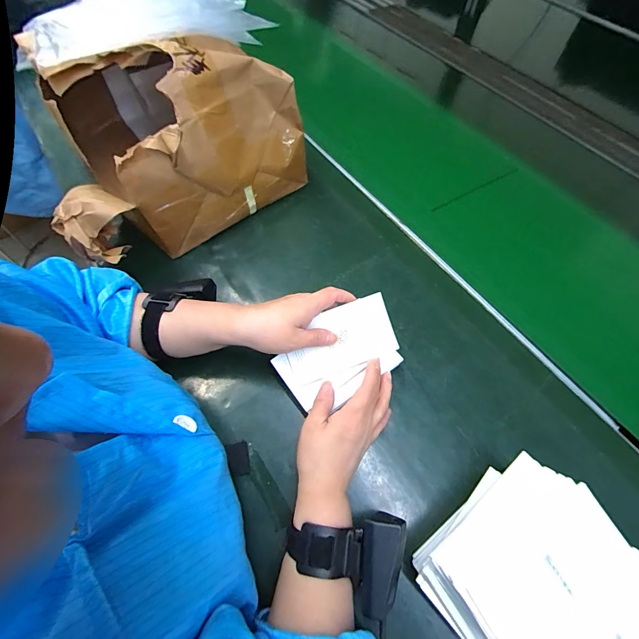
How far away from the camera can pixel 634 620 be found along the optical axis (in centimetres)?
24.1

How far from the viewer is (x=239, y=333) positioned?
339 millimetres

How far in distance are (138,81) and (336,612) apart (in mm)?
722

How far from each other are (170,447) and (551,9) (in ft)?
4.81

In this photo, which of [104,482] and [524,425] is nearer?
[104,482]

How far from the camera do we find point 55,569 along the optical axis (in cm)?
15.5

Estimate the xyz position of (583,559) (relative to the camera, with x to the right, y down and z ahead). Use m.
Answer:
(0.188, 0.171, 0.244)

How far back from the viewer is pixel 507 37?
3.821ft

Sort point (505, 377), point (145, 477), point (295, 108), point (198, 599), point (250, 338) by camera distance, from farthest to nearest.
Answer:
point (295, 108)
point (505, 377)
point (250, 338)
point (145, 477)
point (198, 599)

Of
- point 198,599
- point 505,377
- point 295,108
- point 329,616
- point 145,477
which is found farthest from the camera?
point 295,108

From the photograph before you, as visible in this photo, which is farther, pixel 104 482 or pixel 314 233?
pixel 314 233

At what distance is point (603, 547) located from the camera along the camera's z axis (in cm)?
24.7

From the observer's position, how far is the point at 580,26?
1.05m

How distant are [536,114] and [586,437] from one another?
62.2cm

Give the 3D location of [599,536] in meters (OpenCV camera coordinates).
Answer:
(0.203, 0.158, 0.248)

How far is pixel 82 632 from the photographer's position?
13.9 centimetres

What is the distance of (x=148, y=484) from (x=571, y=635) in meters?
0.30

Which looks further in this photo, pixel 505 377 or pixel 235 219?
pixel 235 219

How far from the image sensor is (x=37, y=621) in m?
0.14

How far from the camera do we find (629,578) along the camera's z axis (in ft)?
0.81

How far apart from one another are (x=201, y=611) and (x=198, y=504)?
66 mm

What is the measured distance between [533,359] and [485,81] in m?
0.63

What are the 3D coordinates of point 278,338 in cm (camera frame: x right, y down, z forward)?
(-4.1, 1.9, 33.6)
